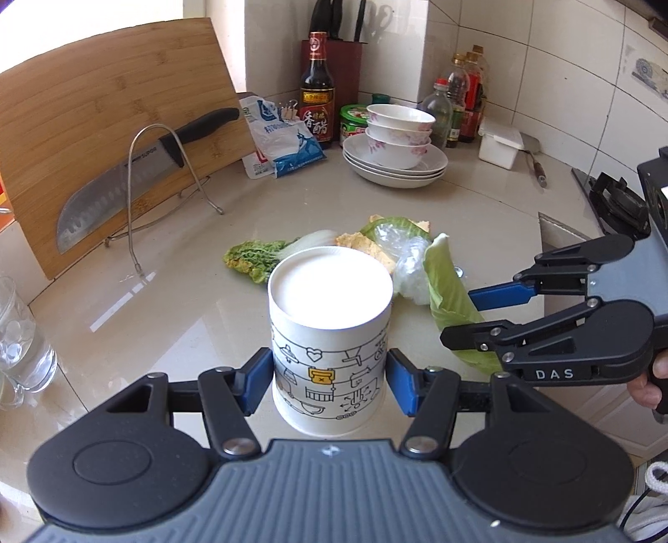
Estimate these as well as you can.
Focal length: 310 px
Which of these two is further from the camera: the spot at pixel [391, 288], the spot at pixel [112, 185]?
The spot at pixel [112, 185].

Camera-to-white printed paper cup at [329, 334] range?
111 mm.

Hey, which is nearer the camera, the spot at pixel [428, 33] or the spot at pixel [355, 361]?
The spot at pixel [355, 361].

